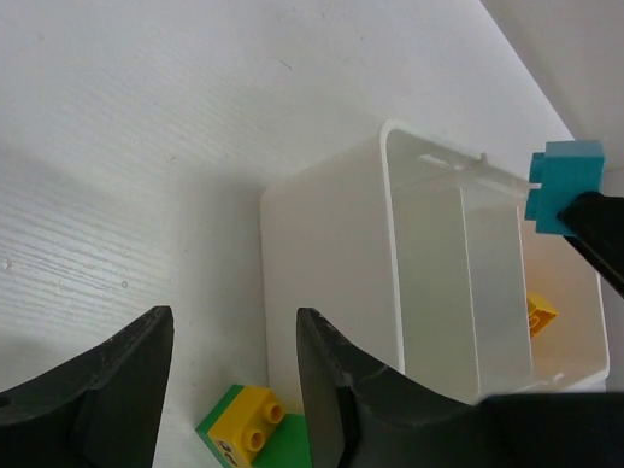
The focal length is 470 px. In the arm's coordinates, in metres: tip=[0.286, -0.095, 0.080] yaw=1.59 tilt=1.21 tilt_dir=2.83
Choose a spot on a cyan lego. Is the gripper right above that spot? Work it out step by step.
Cyan lego: at (567, 169)
Going straight down, the gripper lands at: (132, 330)
Gap right in the image: about 0.105 m
Gap up in the image: about 0.056 m
Image right, in the arm's axes = (cos(yaw), sin(yaw)) = (cos(1.59), sin(1.59)) = (-0.019, 1.000)
Image up, in the arm's axes = (-sin(yaw), cos(yaw)) = (-1.000, -0.019)
Move = gap right * image right + gap up * image up = 0.105 * (-0.019, 1.000) + 0.056 * (-1.000, -0.019) = (-0.058, 0.104) m
Goal = tip + move = (0.286, -0.095) + (-0.058, 0.104) = (0.228, 0.009) m
Length of the move = sqrt((-0.058)^2 + 0.104^2) = 0.119 m
Lined up (within 0.02 m)? 0.119 >= 0.02, so no
